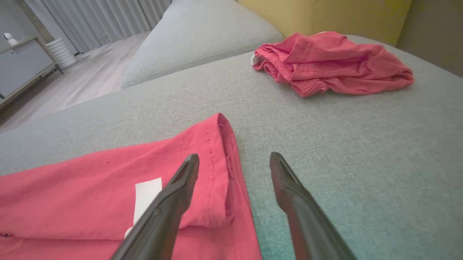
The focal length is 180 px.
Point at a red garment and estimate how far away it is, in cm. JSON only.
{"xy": [317, 62], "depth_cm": 19.0}
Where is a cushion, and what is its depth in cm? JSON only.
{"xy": [370, 147], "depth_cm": 15.4}
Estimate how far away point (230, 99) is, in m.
0.239
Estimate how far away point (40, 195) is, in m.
0.178
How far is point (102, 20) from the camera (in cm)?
285.2
